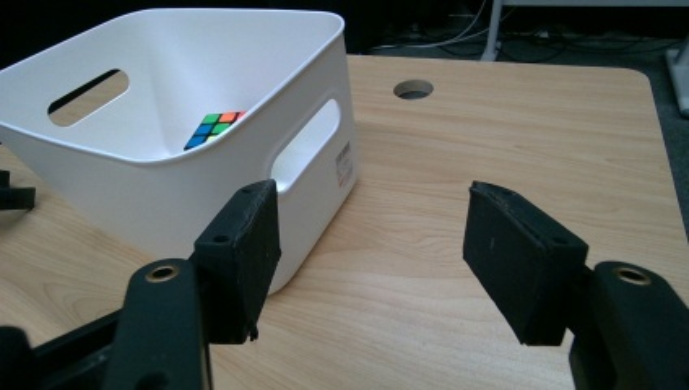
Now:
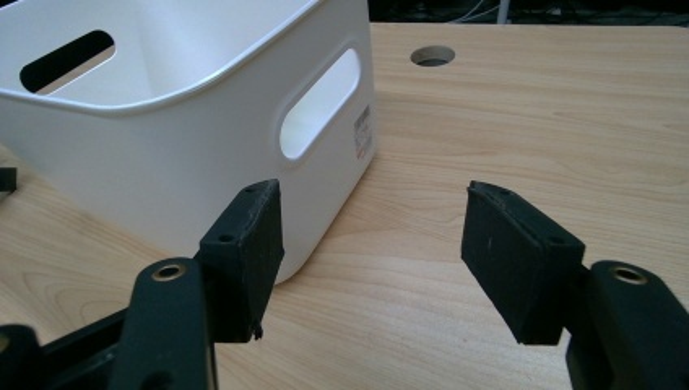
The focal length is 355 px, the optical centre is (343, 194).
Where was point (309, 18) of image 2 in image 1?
[295, 83]
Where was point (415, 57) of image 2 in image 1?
[398, 90]
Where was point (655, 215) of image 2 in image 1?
[590, 238]
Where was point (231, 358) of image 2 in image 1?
[227, 358]
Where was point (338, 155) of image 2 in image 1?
[322, 185]
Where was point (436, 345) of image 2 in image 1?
[400, 348]
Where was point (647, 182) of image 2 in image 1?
[586, 210]
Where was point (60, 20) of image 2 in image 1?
[84, 62]
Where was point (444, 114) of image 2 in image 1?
[420, 145]
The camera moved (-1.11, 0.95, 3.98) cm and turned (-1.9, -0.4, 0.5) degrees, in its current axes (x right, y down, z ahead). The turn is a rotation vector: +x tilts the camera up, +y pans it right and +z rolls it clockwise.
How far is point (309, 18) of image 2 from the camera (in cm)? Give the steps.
In image 1: (295, 83)
Lens distortion: small
With the camera's turn undone = (295, 83) rotated by (1.9, 0.4, -0.5) degrees = (296, 70)
Disparity in y = 70 - 18 = 52 px
Pixels from centre = 70 - 194 = -124 px
Depth = (focal length * move down - pixels from centre * move ahead) / disparity = (355 * 0.95 - (-124) * 3.98) / 52 = (337.25 - (-493.52)) / 52 = 830.77 / 52 = 16.0 cm
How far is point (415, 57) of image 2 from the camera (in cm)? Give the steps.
In image 1: (398, 90)
Lens distortion: small
With the camera's turn undone = (398, 90) rotated by (1.9, 0.4, -0.5) degrees = (400, 76)
Disparity in y = 76 - 57 = 19 px
Pixels from centre = 76 - 194 = -118 px
Depth = (focal length * move down - pixels from centre * move ahead) / disparity = (355 * 0.95 - (-118) * 3.98) / 19 = (337.25 - (-469.64)) / 19 = 806.89 / 19 = 42.5 cm
